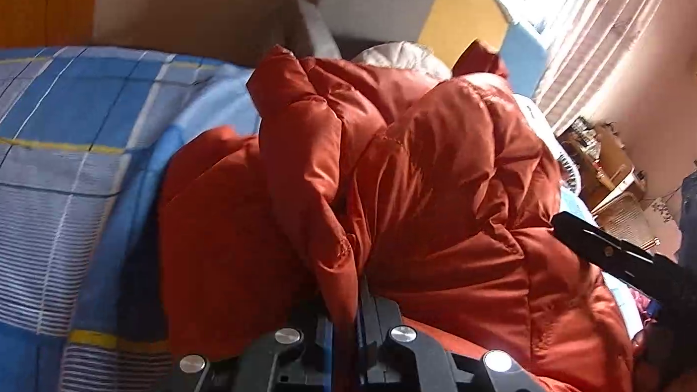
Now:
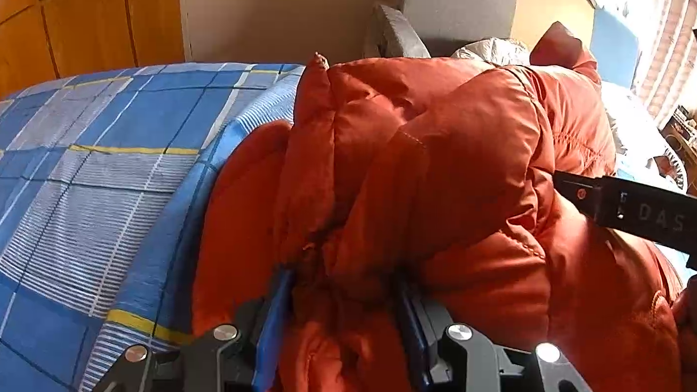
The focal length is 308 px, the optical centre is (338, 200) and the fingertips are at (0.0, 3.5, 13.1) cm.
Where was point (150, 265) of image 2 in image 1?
[104, 277]
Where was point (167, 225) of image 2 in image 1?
[116, 232]
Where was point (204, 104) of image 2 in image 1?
[126, 98]
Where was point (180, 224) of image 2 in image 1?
[127, 231]
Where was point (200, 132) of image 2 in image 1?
[123, 130]
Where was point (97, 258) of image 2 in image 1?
[34, 269]
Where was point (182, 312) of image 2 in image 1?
[150, 327]
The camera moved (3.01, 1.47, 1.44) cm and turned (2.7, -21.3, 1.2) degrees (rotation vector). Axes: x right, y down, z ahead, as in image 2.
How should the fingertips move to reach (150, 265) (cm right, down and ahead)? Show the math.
In image 1: (104, 277)
Lens distortion: too large to triangulate
Depth ≈ 14.5 cm
Right of the camera ≈ -10.4 cm
Down from the camera ≈ 3.6 cm
From the fingertips = (right, down, depth) − fingertips = (-10.4, 3.6, 14.5) − (0.0, 3.5, 13.1) = (-10.4, 0.1, 1.4) cm
Would the fingertips close on that exact spot? no
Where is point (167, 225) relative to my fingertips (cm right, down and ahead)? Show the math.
In image 1: (116, 232)
Lens distortion: too large to triangulate
Depth ≈ 16.6 cm
Right of the camera ≈ -10.4 cm
Down from the camera ≈ 1.5 cm
From the fingertips = (right, down, depth) − fingertips = (-10.4, 1.5, 16.6) − (0.0, 3.5, 13.1) = (-10.4, -2.0, 3.5) cm
Would the fingertips close on that exact spot? no
